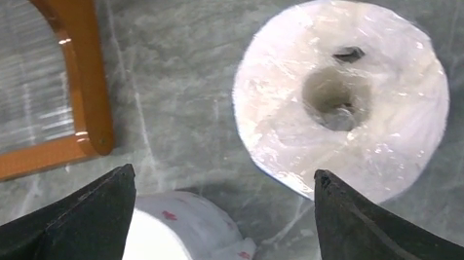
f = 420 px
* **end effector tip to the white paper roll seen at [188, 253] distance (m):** 0.083
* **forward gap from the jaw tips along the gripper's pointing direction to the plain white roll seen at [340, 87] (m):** 0.072
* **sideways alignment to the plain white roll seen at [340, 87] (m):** right 0.058
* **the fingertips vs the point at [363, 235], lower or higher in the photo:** higher
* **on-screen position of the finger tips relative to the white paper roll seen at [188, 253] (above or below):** above
